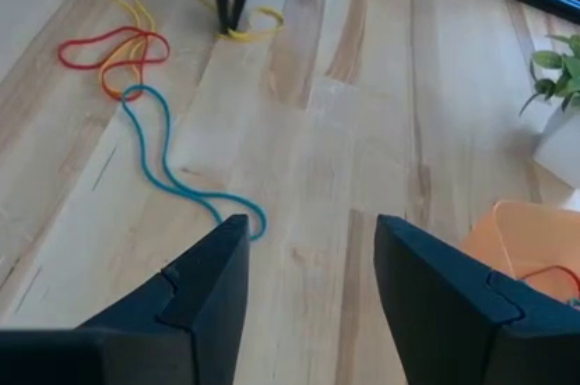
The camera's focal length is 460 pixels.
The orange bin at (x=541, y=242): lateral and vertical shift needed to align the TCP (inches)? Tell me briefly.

6.9 in right and 4.3 in down, then it's aligned.

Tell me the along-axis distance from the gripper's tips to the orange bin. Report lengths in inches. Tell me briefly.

7.2 in forward.

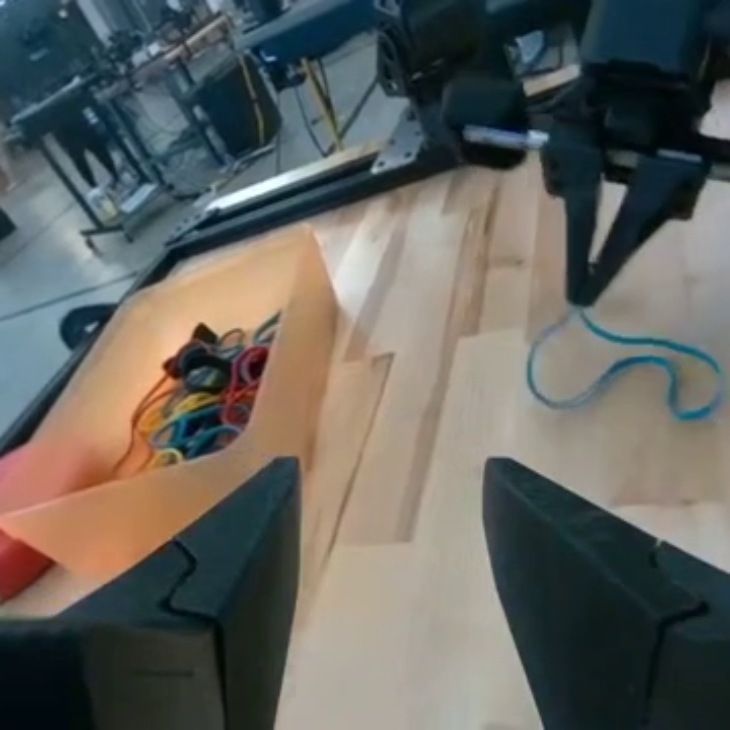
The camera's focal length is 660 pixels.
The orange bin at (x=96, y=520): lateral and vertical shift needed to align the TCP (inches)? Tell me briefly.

5.6 in left and 5.7 in down, then it's aligned.

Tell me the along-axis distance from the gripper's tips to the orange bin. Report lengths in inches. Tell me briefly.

8.5 in forward.

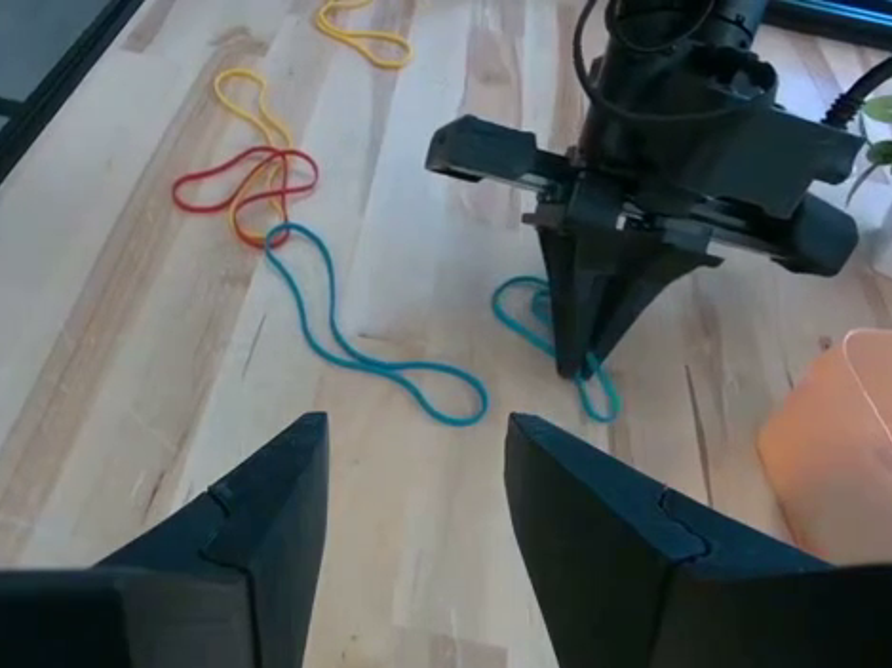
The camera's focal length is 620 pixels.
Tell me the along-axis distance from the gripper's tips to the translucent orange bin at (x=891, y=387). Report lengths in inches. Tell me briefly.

6.2 in forward.

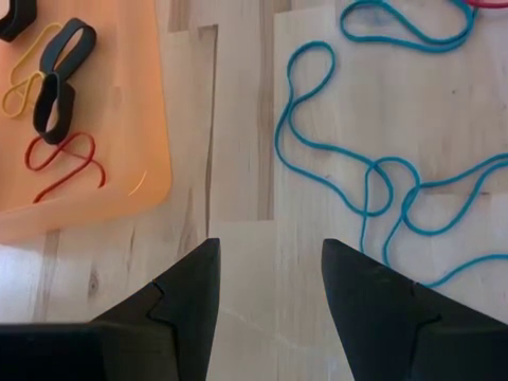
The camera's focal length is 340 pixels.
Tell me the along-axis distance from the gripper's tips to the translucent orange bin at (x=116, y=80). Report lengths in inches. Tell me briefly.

7.7 in forward.

